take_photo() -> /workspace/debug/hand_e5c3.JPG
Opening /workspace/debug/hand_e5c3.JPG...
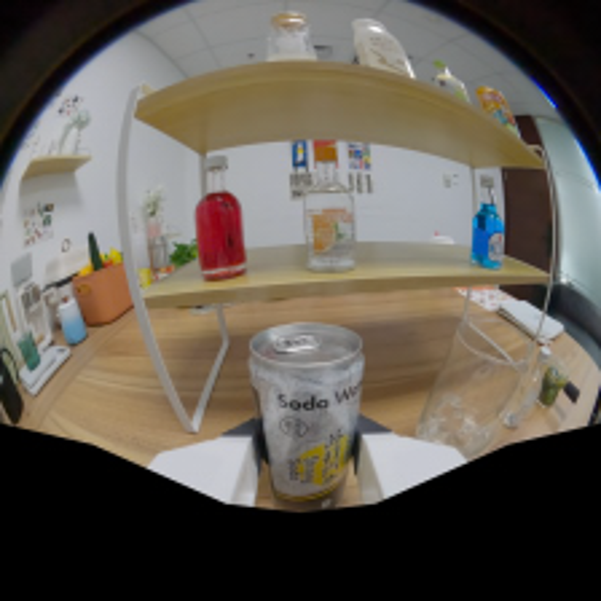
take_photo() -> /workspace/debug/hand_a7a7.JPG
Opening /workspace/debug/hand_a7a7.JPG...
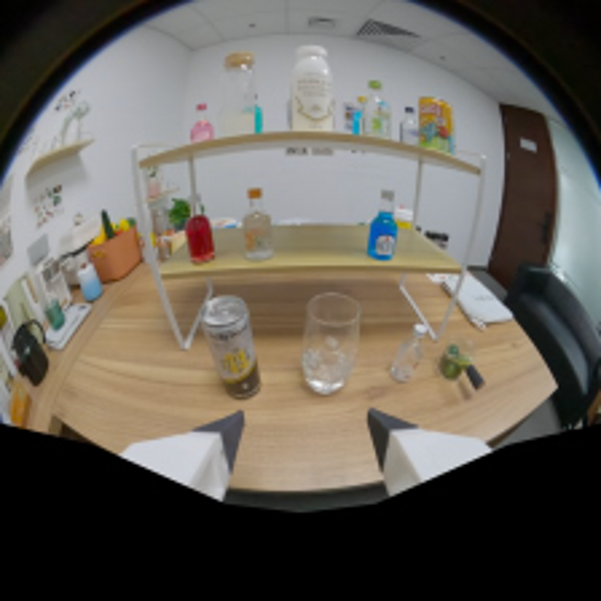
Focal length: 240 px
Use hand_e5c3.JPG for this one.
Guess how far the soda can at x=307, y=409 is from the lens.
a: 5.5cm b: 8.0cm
b
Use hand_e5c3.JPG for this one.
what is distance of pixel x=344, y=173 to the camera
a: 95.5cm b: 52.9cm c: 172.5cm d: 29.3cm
c
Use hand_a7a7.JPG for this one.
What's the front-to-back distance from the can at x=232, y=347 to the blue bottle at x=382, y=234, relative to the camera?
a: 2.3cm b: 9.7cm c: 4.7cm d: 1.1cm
c
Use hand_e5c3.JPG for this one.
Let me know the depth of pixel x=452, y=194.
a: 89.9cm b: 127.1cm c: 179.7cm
c
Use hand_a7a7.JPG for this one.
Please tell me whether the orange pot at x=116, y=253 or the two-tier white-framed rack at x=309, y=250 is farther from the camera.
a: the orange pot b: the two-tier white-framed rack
a
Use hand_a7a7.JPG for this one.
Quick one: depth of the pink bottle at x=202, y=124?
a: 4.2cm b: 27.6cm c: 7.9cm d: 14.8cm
b
